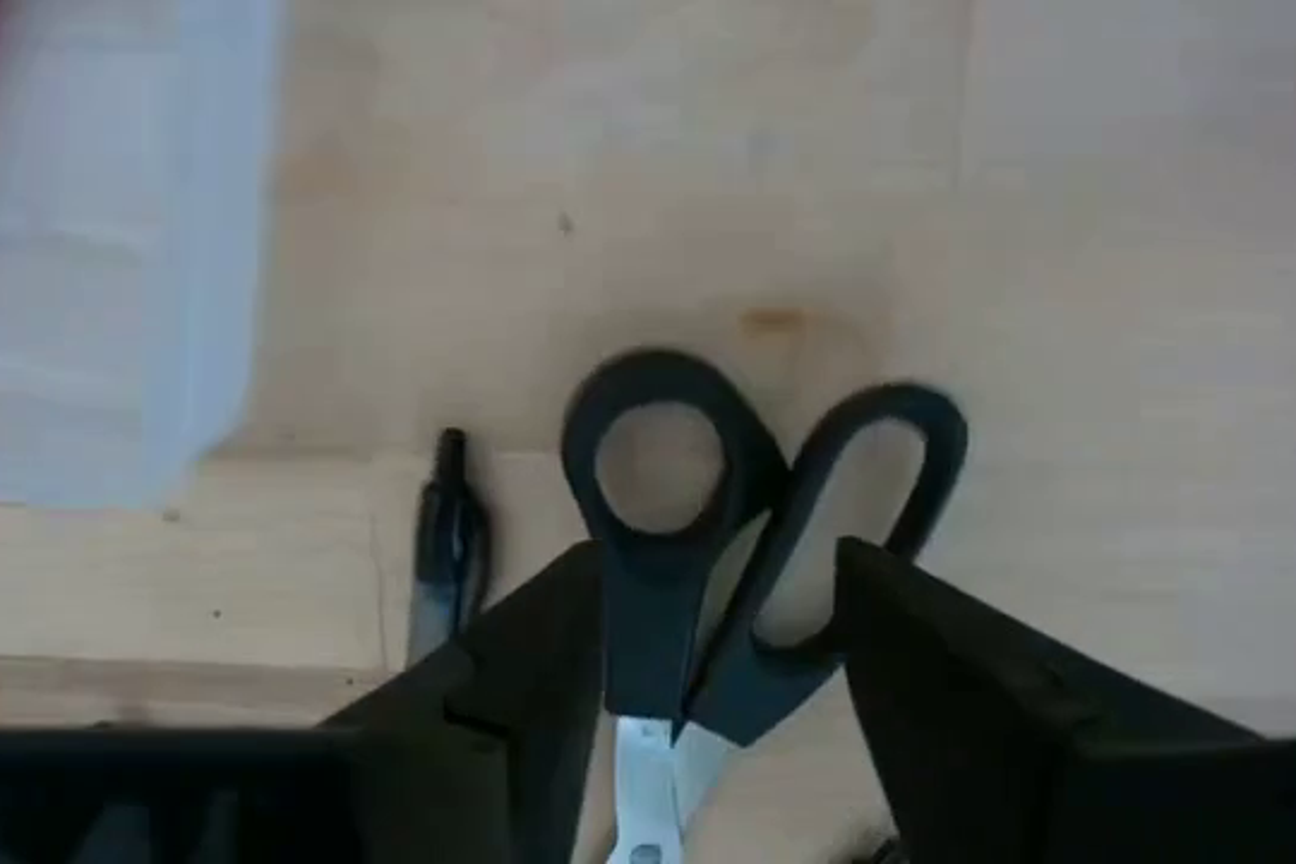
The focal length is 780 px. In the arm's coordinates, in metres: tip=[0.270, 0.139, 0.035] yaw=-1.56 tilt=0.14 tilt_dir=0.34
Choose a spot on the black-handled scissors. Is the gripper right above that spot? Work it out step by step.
Black-handled scissors: pixel (656, 620)
Where the gripper would land: (712, 505)
Error right in the image ≈ -0.009 m
Error up in the image ≈ -0.021 m
Image right, in the arm's axes = (cos(yaw), sin(yaw)) = (cos(-1.56), sin(-1.56)) = (0.011, -1.000)
Image up, in the arm's axes = (-sin(yaw), cos(yaw)) = (1.000, 0.011)
Move = error right * image right + error up * image up = -0.009 * (0.011, -1.000) + (-0.021) * (1.000, 0.011) = (-0.021, 0.009) m
Target = tip + move = (0.270, 0.139) + (-0.021, 0.009) = (0.249, 0.148) m
Distance to move = sqrt((-0.021)^2 + 0.009^2) = 0.023 m
Lined up (within 0.02 m)? 0.023 >= 0.02, so no
